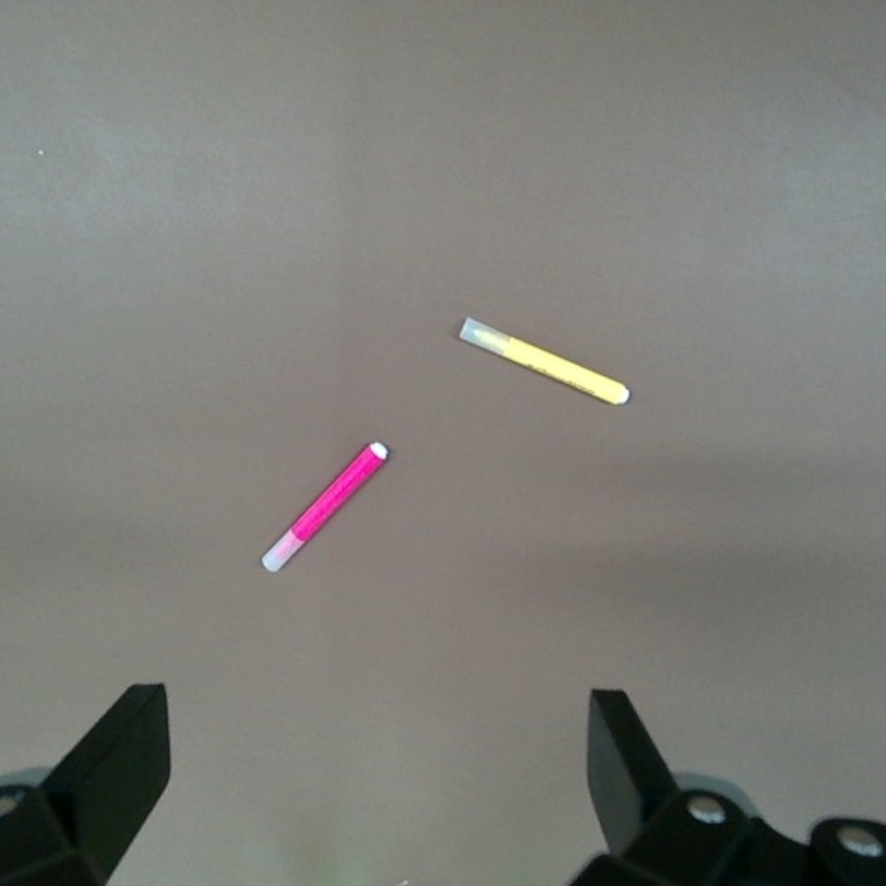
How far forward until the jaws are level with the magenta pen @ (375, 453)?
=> 14.9 in ahead.
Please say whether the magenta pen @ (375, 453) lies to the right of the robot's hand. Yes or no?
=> no
